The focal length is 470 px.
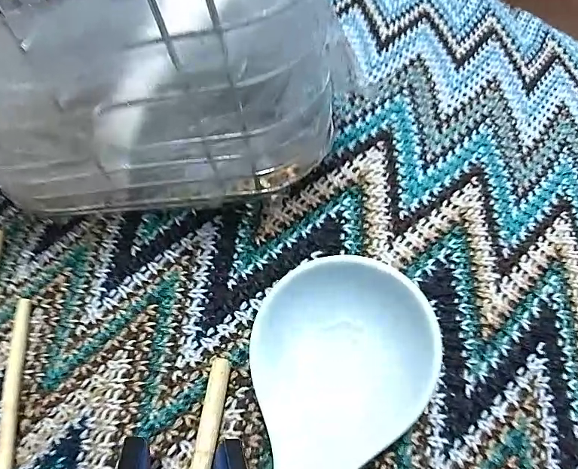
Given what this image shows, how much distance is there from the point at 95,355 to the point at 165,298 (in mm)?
30

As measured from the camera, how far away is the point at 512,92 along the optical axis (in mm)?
202

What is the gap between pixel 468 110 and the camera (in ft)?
0.64

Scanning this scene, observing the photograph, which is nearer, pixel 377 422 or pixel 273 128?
pixel 377 422

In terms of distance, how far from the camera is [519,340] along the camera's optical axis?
5.23 inches

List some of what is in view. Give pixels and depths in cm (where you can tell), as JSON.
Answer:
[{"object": "light blue spoon", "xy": [344, 348], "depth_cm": 12.0}, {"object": "clear divided organizer", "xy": [140, 70]}]

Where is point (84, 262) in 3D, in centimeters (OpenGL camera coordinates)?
(-7.4, -0.9, -15.8)

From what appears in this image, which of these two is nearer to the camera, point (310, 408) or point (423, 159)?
point (310, 408)

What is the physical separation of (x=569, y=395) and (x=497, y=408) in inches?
1.09

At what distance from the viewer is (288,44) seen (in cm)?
12.1

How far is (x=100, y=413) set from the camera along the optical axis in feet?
0.41

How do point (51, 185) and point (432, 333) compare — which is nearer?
point (432, 333)

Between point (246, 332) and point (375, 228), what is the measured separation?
0.06 m

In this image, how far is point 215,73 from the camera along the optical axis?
0.384 ft

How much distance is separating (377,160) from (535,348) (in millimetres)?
88

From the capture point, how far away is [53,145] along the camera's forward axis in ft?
0.44

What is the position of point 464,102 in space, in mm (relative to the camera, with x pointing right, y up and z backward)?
(82, 63, -197)

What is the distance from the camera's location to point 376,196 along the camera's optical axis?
0.17m
